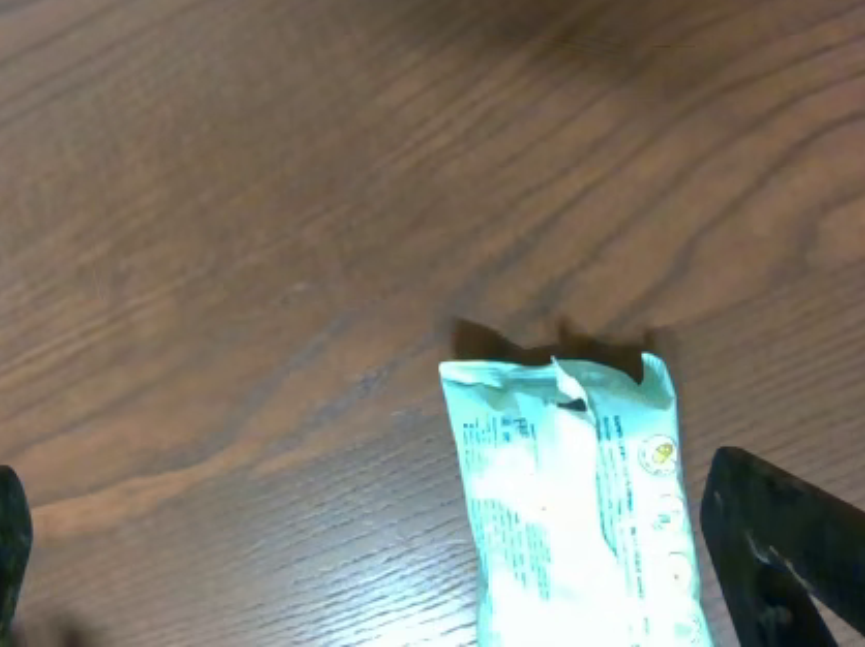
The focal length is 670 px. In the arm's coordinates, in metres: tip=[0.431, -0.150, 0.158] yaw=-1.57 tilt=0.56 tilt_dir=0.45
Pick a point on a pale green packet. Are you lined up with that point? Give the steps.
Pale green packet: pixel (565, 430)
Where the gripper would land: (460, 402)
Error right in the image: about 0.035 m
Error up in the image: about -0.008 m
Image right, in the arm's axes = (cos(yaw), sin(yaw)) = (cos(-1.57), sin(-1.57)) = (0.001, -1.000)
Image up, in the arm's axes = (-sin(yaw), cos(yaw)) = (1.000, 0.001)
Move = error right * image right + error up * image up = 0.035 * (0.001, -1.000) + (-0.008) * (1.000, 0.001) = (-0.008, -0.035) m
Goal = tip + move = (0.431, -0.150) + (-0.008, -0.035) = (0.423, -0.185) m
Distance to move = sqrt((-0.008)^2 + (-0.035)^2) = 0.036 m
Lined up (within 0.02 m)? 0.036 >= 0.02, so no
